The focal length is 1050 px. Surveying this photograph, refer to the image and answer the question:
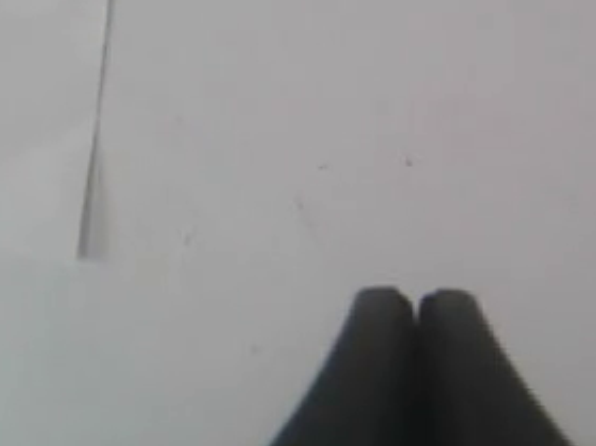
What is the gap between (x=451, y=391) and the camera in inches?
3.76

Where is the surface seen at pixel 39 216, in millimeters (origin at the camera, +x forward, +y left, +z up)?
(244, 57, 2)

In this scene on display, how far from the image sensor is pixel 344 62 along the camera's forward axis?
8.75 inches

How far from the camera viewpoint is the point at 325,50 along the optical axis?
222 mm

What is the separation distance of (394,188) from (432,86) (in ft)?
0.079

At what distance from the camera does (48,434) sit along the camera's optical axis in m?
0.258

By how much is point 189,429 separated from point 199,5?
0.097 metres

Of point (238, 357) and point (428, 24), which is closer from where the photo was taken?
point (428, 24)

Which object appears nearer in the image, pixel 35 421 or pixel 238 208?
pixel 238 208

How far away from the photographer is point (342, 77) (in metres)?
0.223

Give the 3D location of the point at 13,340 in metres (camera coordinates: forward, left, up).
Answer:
(0.253, 0.064, -0.026)

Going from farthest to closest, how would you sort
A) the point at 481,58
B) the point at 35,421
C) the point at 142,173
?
the point at 35,421 → the point at 142,173 → the point at 481,58

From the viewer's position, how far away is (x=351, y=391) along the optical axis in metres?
0.096

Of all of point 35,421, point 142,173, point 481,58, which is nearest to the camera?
point 481,58

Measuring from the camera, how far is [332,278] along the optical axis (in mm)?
235

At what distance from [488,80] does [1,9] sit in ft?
0.347

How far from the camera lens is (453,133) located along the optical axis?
222 millimetres

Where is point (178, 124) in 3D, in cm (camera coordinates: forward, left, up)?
(23.3, 2.6, 2.2)

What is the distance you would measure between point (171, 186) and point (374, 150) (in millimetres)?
46

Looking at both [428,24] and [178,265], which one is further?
[178,265]

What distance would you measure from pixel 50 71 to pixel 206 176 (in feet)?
0.133

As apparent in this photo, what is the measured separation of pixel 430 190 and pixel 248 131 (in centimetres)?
4.2

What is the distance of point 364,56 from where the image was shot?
221 millimetres
